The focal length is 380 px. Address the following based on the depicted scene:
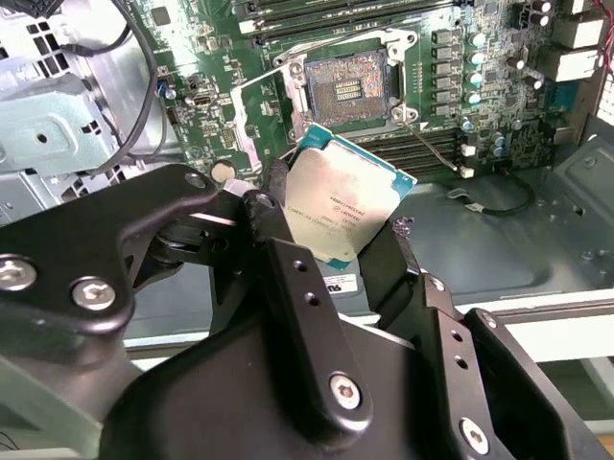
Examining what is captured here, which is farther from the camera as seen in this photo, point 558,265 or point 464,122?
point 464,122

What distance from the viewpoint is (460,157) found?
1.008 ft

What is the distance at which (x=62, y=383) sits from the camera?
5.6 cm

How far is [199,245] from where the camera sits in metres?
0.105

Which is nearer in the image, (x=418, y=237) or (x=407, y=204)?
(x=418, y=237)

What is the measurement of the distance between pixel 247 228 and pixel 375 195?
59 millimetres

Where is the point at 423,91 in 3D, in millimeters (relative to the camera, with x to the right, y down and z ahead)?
(89, -103, 285)

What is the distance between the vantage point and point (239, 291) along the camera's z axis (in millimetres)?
96

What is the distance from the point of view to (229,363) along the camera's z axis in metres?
0.065

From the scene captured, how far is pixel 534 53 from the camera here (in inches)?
10.51

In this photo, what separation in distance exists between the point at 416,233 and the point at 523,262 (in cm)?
7.4

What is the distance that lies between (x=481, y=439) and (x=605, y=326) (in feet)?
0.657

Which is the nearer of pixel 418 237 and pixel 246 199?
pixel 246 199

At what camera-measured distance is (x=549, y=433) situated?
3.29 inches

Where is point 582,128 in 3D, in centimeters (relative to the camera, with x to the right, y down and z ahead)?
(19.9, -7.1, 26.9)

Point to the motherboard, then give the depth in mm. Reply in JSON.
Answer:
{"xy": [183, 57], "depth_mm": 276}

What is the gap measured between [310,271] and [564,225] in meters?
0.242

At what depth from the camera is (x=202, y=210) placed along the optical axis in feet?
0.336
